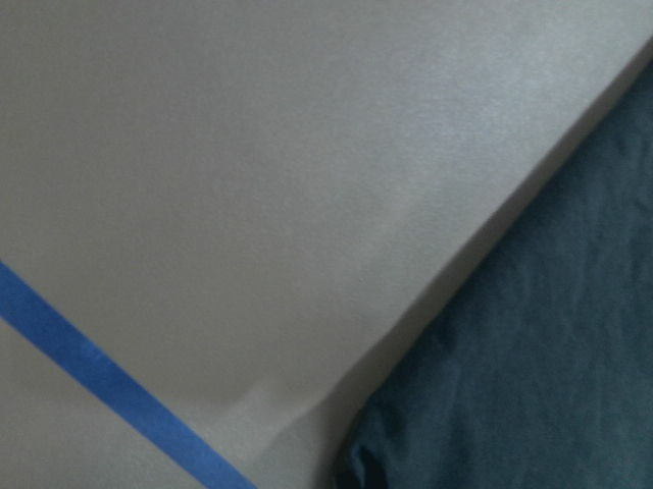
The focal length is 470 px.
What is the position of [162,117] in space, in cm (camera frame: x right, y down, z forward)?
(-4.3, -3.4, 12.5)

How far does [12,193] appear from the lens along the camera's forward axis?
0.115m

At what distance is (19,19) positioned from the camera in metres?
0.109

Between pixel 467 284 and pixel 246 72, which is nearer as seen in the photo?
pixel 246 72

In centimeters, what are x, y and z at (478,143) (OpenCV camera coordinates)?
(5.2, -3.6, 16.5)

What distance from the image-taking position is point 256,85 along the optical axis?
0.132 metres

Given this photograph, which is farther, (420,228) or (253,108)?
(420,228)

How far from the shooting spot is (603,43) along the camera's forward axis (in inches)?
7.01

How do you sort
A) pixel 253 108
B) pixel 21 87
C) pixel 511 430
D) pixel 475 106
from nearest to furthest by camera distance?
pixel 21 87, pixel 253 108, pixel 475 106, pixel 511 430

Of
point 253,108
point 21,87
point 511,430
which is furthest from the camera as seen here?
point 511,430

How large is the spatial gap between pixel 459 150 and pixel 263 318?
3.42 inches

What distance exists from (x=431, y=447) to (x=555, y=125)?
0.127 meters

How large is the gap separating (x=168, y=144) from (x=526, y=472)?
185mm

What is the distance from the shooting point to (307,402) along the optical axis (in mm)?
159

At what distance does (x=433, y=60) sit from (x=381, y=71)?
19 millimetres

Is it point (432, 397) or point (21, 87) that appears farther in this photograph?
point (432, 397)

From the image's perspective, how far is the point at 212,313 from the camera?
0.461ft

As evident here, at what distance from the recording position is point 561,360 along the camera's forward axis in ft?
0.636

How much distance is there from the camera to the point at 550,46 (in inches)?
6.65

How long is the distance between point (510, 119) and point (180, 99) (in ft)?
0.370

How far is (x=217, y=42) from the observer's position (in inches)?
4.97

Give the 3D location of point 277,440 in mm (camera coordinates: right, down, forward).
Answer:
(-17, 64, 157)

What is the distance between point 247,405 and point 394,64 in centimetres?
11.7
